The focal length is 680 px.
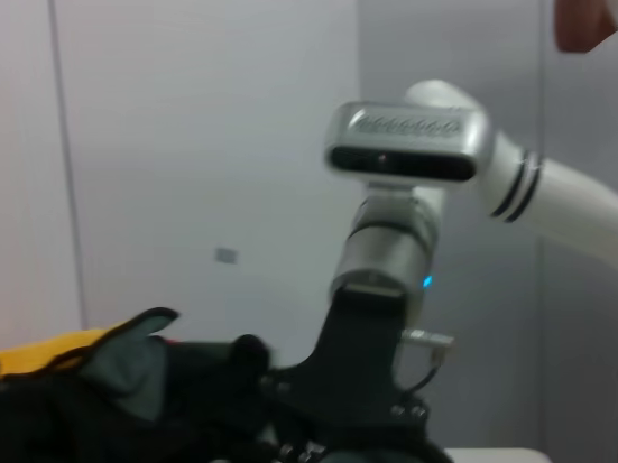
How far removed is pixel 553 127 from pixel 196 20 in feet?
2.850

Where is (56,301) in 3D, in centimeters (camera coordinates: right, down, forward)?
(-30.6, 8.5, 82.4)

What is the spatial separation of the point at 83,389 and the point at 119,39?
1.602 ft

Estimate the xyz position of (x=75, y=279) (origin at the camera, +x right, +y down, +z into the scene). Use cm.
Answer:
(-30.6, 6.3, 89.2)

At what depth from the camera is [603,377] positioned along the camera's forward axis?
1.525 meters

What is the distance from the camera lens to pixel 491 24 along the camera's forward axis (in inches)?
56.43

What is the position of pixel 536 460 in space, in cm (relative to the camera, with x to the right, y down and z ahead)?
(29.1, 29.4, 88.6)

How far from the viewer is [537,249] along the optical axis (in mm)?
1484

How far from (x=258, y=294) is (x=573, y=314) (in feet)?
2.816

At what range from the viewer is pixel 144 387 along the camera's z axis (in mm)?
648

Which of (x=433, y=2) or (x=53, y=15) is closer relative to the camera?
(x=53, y=15)

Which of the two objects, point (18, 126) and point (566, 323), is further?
point (566, 323)

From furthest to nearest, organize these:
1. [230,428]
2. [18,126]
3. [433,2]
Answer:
1. [433,2]
2. [18,126]
3. [230,428]

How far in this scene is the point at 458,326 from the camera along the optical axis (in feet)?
4.965

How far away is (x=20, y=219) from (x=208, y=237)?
254 mm

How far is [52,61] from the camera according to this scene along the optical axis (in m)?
0.853

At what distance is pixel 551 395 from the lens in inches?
60.18

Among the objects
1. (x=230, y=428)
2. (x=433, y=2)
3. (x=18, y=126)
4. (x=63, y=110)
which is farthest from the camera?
(x=433, y=2)

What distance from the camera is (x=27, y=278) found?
2.460 ft

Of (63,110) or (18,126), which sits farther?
(63,110)

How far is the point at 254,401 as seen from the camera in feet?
2.047

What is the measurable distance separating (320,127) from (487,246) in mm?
693

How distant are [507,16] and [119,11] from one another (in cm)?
86.8
